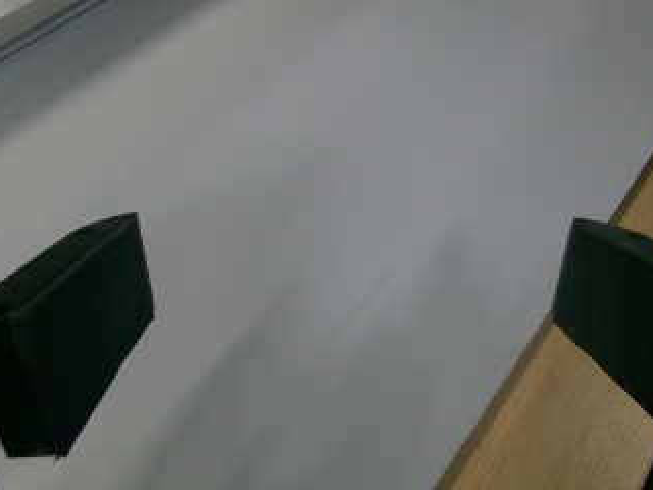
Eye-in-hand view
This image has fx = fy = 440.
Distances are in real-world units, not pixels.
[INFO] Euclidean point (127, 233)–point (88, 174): 3.6 in
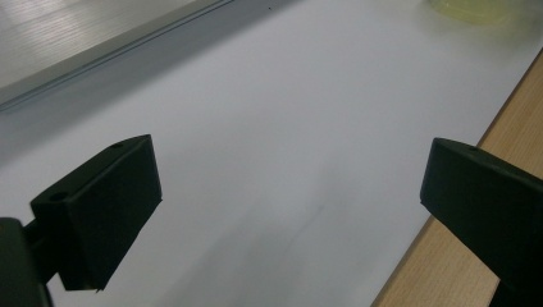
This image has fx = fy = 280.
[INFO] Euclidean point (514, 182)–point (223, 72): 7.4 in
